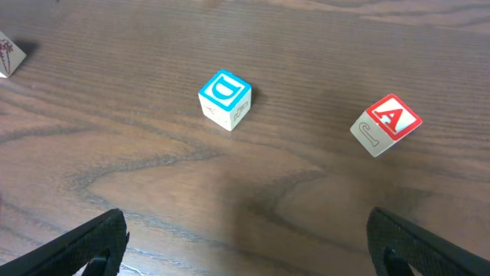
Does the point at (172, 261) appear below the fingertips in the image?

yep

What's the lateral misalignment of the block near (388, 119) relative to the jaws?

10.1 cm right

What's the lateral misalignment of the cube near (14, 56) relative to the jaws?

21.1 cm left

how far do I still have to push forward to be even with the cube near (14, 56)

16.3 cm

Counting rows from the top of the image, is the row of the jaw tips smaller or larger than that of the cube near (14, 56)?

larger

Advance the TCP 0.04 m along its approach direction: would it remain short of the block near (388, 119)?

yep

